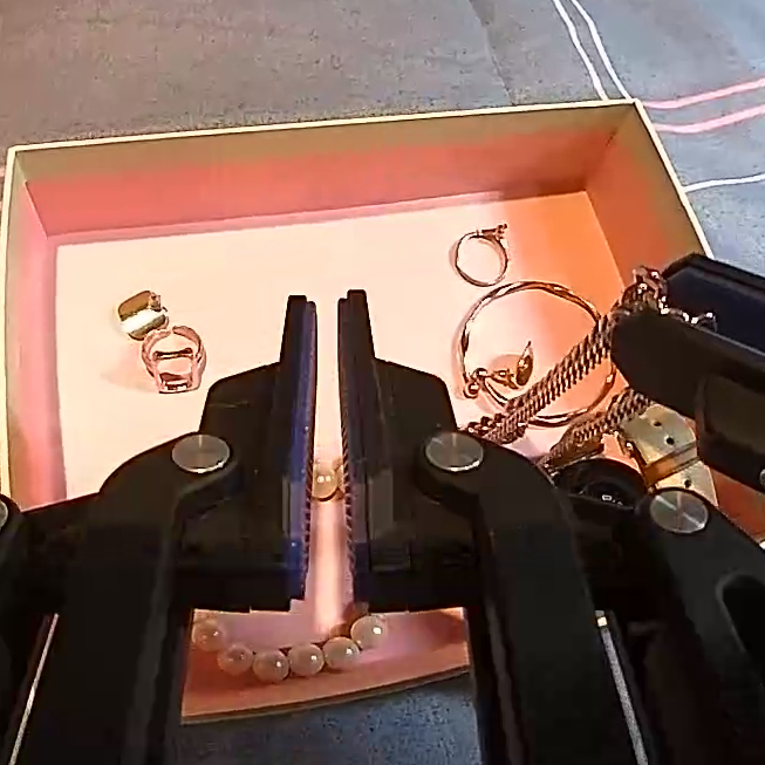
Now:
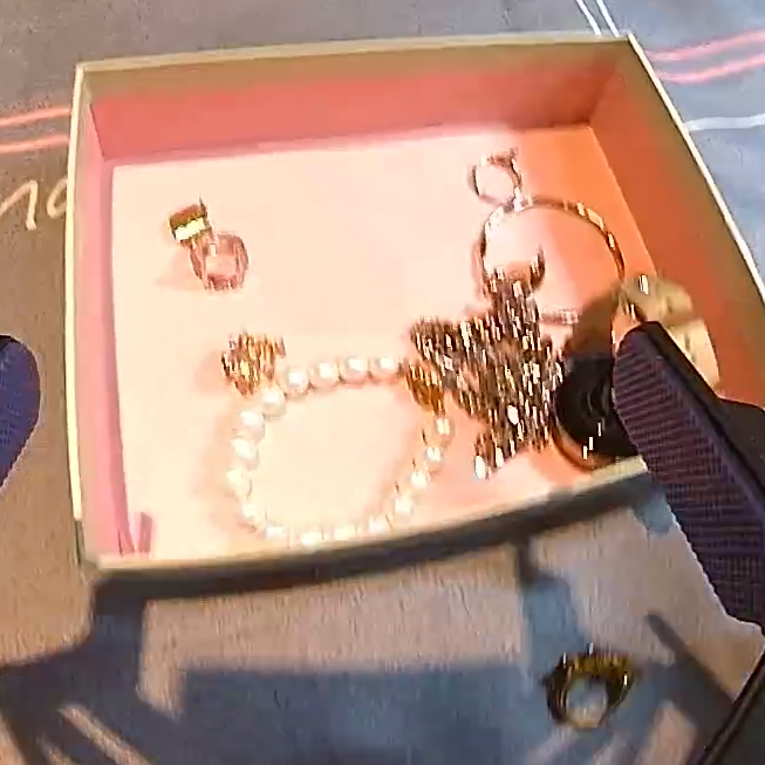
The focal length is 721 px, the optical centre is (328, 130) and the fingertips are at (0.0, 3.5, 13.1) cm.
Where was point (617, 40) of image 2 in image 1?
[621, 102]
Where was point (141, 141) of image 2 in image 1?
[87, 217]
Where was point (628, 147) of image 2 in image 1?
[625, 213]
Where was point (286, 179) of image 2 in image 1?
[248, 259]
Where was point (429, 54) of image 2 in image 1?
[411, 125]
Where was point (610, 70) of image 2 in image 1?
[611, 135]
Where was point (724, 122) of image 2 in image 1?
[728, 181]
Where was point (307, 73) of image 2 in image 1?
[272, 150]
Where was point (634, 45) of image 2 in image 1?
[638, 108]
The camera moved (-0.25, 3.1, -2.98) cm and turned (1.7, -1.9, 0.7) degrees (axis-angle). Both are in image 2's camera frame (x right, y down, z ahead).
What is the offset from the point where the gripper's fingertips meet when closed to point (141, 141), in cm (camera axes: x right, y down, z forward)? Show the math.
Match in image 1: (87, 217)
Lens distortion: small
Without the rotation = (87, 217) rotated by (-1.7, 1.9, -0.7) degrees = (114, 241)
Shift in y = 241 − 141 = 100 px
Pixels from centre = 241 − 130 = 111 px
Depth = (focal length × move down − pixels from centre × move ahead) / shift = (721 × 3.1 − 111 × (-2.98)) / 100 = (2235.1 − (-330.78)) / 100 = 2565.88 / 100 = 25.7 cm
Right of the camera = (x − centre x) × depth / focal length = (141 − 328) × 25.7 / 721 = -6.7 cm
Down from the camera = (y − centre y) × depth / focal length = (141 − 130) × 25.7 / 721 = 0.4 cm
Offset = (right, down, depth) − fingertips = (-6.7, 0.4, 25.7) − (0.0, 3.5, 13.1) = (-6.7, -3.1, 12.6) cm
Between the fingers? no
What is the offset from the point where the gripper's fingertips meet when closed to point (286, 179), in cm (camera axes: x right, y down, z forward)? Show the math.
Match in image 1: (248, 259)
Lens distortion: small
Without the rotation = (248, 259) rotated by (-1.7, 1.9, -0.7) degrees = (273, 282)
Shift in y = 282 − 179 = 103 px
Pixels from centre = 282 − 130 = 152 px
Depth = (focal length × move down − pixels from centre × move ahead) / shift = (721 × 3.1 − 152 × (-2.98)) / 103 = (2235.1 − (-452.96)) / 103 = 2688.06 / 103 = 26.1 cm
Right of the camera = (x − centre x) × depth / focal length = (286 − 328) × 26.1 / 721 = -1.5 cm
Down from the camera = (y − centre y) × depth / focal length = (179 − 130) × 26.1 / 721 = 1.8 cm
Offset = (right, down, depth) − fingertips = (-1.5, 1.8, 26.1) − (0.0, 3.5, 13.1) = (-1.5, -1.7, 13.0) cm
Between the fingers? no
